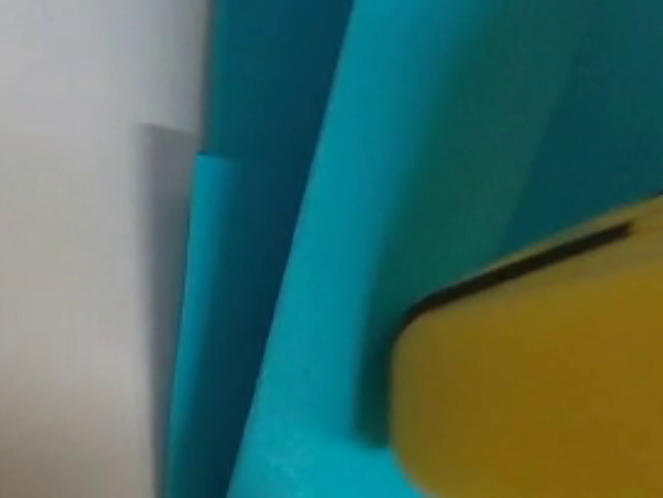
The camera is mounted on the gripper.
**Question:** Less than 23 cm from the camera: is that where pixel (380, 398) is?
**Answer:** Yes

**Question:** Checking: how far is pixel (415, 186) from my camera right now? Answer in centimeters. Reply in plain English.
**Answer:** Somewhere near 10.7 cm.

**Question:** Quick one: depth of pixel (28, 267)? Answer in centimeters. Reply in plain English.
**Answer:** Close to 8.5 cm.

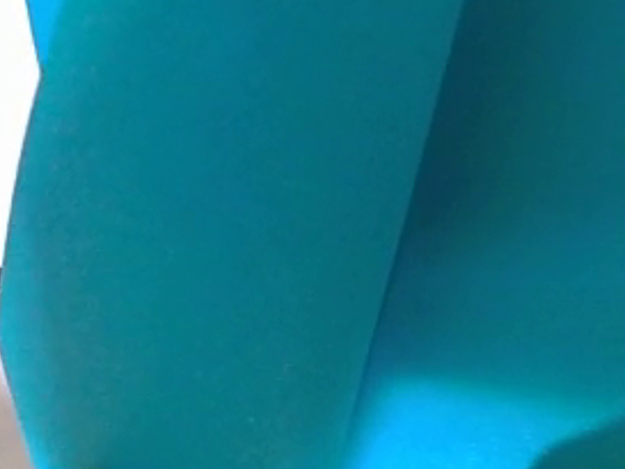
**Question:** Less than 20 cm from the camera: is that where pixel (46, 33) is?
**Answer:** Yes

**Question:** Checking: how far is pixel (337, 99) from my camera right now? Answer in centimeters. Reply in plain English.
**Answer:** Somewhere near 7.1 cm.

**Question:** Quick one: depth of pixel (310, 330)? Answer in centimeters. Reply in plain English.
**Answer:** Close to 8.1 cm.

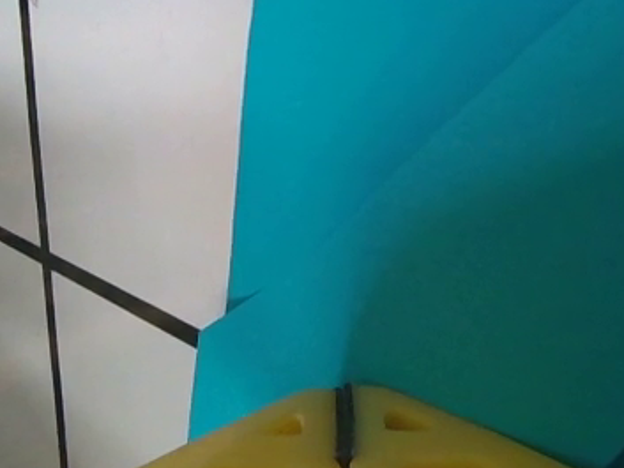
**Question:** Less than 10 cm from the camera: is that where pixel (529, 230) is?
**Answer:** Yes

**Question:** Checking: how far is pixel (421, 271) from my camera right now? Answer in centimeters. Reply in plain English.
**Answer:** Somewhere near 8.4 cm.

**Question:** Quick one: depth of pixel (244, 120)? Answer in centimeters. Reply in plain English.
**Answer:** Close to 9.8 cm.

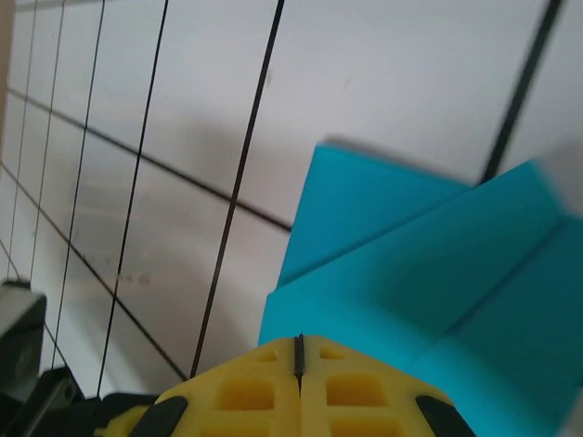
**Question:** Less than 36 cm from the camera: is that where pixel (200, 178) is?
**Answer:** Yes

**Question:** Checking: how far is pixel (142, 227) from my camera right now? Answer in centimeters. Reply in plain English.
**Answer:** Somewhere near 22.7 cm.

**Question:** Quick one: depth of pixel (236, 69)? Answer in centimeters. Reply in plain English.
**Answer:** Close to 16.9 cm.

